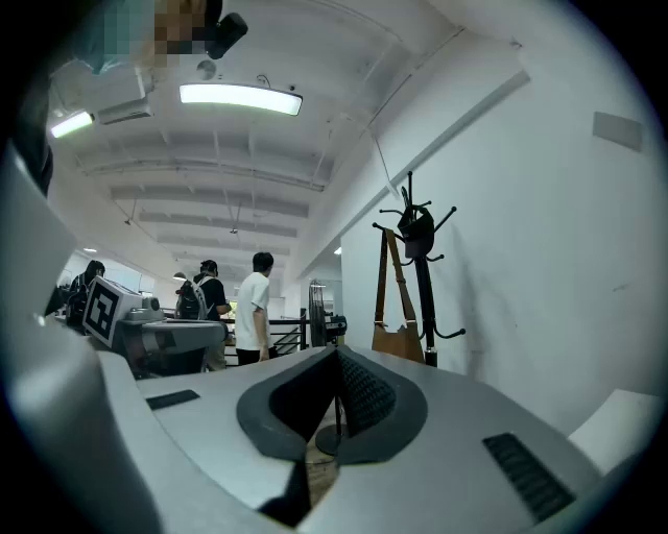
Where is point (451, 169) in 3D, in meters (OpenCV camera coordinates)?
(0.701, -0.597, 0.739)

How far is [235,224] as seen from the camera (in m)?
3.58

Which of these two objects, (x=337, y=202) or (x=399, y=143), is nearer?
(x=399, y=143)

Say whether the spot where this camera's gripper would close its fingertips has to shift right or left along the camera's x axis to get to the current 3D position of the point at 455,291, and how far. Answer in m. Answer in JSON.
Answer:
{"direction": "right", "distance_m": 0.639}

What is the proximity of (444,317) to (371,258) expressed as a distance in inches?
32.83

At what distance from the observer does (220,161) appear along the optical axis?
184.7 cm

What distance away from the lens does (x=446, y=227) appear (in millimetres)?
790

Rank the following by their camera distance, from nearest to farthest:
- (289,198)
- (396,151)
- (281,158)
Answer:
1. (396,151)
2. (281,158)
3. (289,198)

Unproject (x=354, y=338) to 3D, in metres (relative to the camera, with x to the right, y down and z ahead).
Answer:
(0.194, 0.737, 1.558)

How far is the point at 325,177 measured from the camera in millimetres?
2533

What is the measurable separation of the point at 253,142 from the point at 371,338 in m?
2.97

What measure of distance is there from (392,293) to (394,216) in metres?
0.62

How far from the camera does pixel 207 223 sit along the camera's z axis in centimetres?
338.9

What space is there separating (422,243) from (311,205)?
331.7 centimetres

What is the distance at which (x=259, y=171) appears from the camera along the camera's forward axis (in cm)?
230.3

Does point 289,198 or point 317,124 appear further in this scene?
point 289,198

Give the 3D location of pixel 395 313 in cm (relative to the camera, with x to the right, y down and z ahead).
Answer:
(43.7, 33.7, 110.0)

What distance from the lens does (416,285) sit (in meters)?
0.95

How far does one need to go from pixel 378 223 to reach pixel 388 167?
51.4cm

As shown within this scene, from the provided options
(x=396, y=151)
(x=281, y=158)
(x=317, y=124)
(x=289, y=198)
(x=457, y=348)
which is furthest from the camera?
(x=289, y=198)

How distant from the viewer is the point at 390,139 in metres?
1.18

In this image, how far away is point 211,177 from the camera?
2.39m

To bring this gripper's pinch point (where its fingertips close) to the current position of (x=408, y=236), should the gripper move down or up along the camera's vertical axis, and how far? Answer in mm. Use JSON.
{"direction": "up", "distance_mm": 171}

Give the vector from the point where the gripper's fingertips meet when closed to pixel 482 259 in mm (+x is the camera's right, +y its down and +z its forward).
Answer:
(712, -95, 489)

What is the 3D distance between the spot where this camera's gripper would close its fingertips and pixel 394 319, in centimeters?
113.3

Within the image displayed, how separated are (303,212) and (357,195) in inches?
88.50

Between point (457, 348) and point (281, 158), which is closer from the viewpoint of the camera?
point (457, 348)
